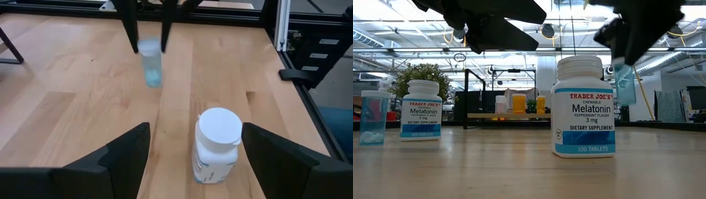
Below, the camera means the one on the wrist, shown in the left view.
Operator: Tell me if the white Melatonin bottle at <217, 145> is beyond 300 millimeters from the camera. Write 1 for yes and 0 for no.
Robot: 0
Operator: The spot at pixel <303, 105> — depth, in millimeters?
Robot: 284 millimeters.
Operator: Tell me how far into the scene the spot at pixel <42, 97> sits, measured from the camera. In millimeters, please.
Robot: 285 millimeters.
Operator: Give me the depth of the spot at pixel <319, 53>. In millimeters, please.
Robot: 487 millimeters.
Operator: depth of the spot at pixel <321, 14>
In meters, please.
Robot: 0.481 meters.
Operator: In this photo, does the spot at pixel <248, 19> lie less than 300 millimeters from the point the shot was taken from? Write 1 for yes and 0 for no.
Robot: 0
